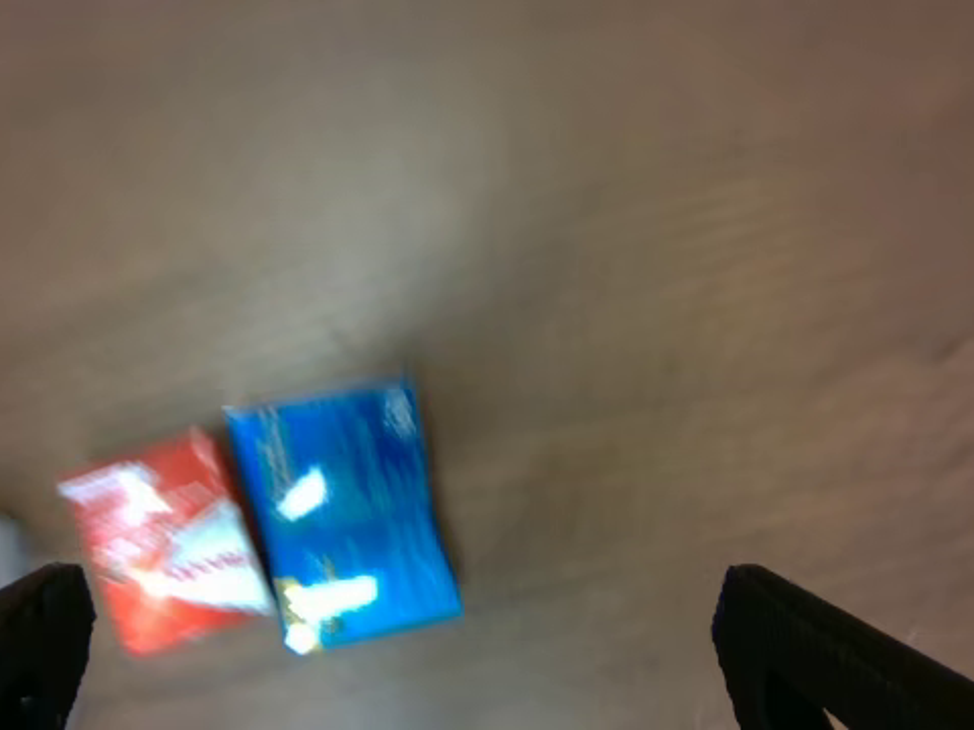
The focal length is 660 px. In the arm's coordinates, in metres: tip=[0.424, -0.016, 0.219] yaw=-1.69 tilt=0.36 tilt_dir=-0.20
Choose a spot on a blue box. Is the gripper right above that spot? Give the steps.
Blue box: pixel (329, 449)
Spot straight below the gripper: (382, 411)
Gap right in the image ≈ -0.023 m
Gap up in the image ≈ -0.017 m
Image right, in the arm's axes = (cos(yaw), sin(yaw)) = (cos(-1.69), sin(-1.69)) = (-0.119, -0.993)
Image up, in the arm's axes = (-sin(yaw), cos(yaw)) = (0.993, -0.119)
Move = gap right * image right + gap up * image up = -0.023 * (-0.119, -0.993) + (-0.017) * (0.993, -0.119) = (-0.014, 0.025) m
New position = tip + move = (0.424, -0.016) + (-0.014, 0.025) = (0.410, 0.009) m
Distance to move = sqrt((-0.014)^2 + 0.025^2) = 0.029 m
Lined up (within 0.02 m)? 0.029 >= 0.02, so no
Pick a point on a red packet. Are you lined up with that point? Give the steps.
Red packet: pixel (177, 568)
Spot straight below the gripper: (382, 411)
Gap right in the image ≈ -0.092 m
Gap up in the image ≈ -0.071 m
Image right, in the arm's axes = (cos(yaw), sin(yaw)) = (cos(-1.69), sin(-1.69)) = (-0.119, -0.993)
Image up, in the arm's axes = (-sin(yaw), cos(yaw)) = (0.993, -0.119)
Move = gap right * image right + gap up * image up = -0.092 * (-0.119, -0.993) + (-0.071) * (0.993, -0.119) = (-0.060, 0.100) m
New position = tip + move = (0.424, -0.016) + (-0.060, 0.100) = (0.364, 0.084) m
Distance to move = sqrt((-0.060)^2 + 0.100^2) = 0.117 m
Lined up (within 0.02 m)? 0.117 >= 0.02, so no
